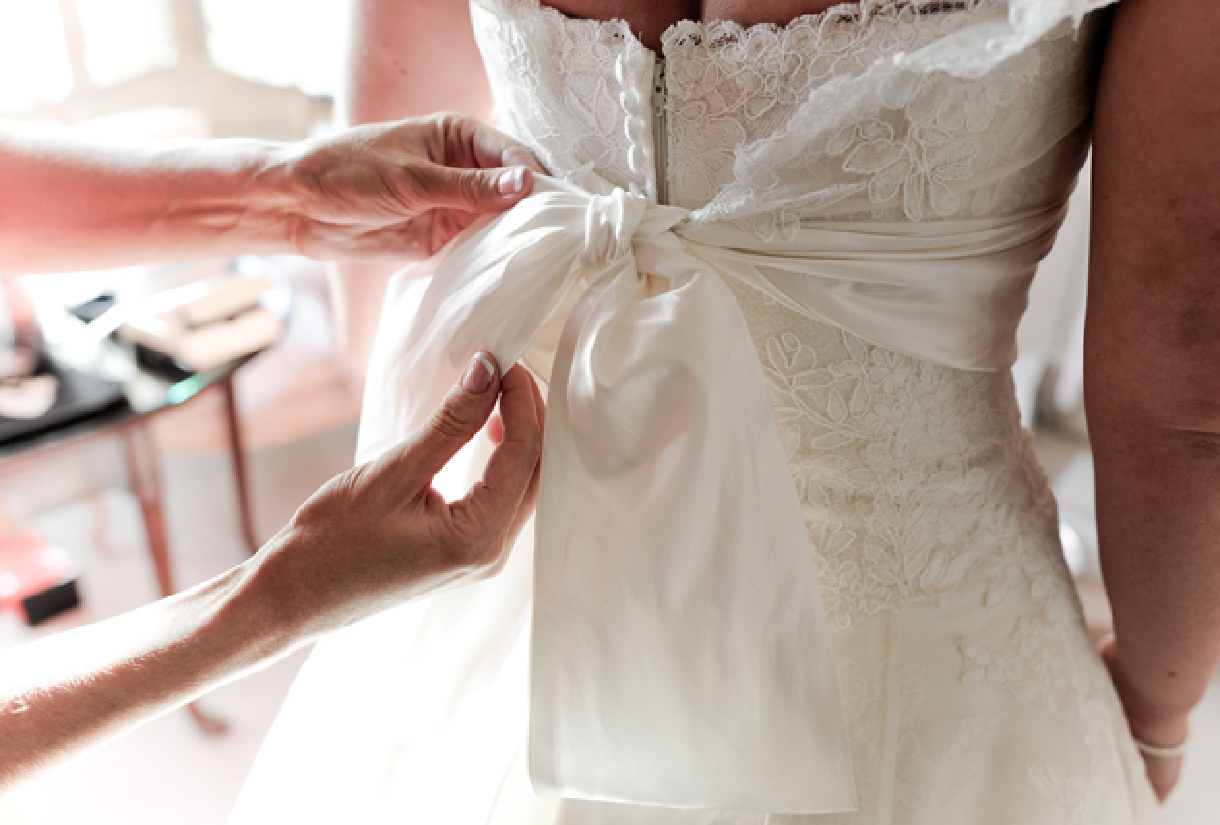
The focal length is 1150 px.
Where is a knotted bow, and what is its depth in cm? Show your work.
Pixel: (680, 473)
Opposite edges: (663, 804), (686, 212)
Apparent size = √((686 - 663)² + (804 - 212)²) = 592 px
Physical size ≈ 37.2 cm
Distance = focal length × physical size / apparent size = 1150 × 37.2 / 592 = 72.3 cm
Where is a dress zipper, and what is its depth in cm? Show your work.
Pixel: (661, 134)
Opposite edges: (657, 59), (663, 204)
Apparent size = √((663 - 657)² + (204 - 59)²) = 145 px
Physical size ≈ 9.7 cm
Distance = focal length × physical size / apparent size = 1150 × 9.7 / 145 = 76.9 cm
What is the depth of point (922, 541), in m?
0.828
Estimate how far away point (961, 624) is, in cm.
83.6
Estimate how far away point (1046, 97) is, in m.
0.707
